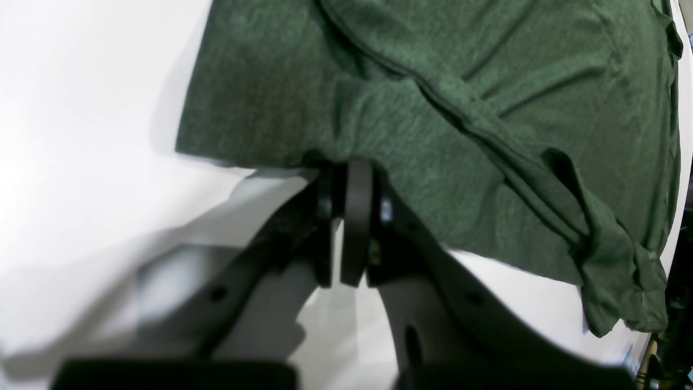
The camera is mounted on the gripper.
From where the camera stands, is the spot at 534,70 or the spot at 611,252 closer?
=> The spot at 534,70.
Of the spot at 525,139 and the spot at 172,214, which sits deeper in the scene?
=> The spot at 525,139.
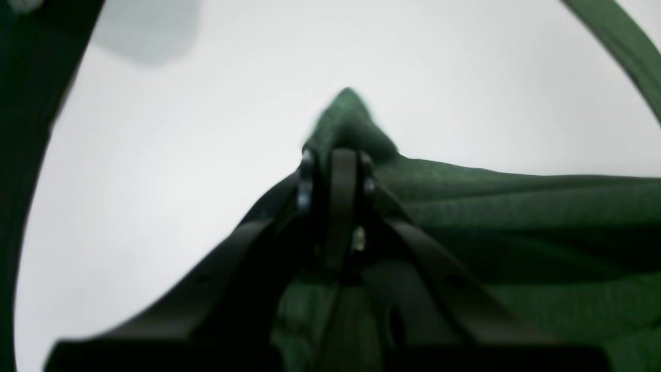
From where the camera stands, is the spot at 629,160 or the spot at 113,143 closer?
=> The spot at 113,143.
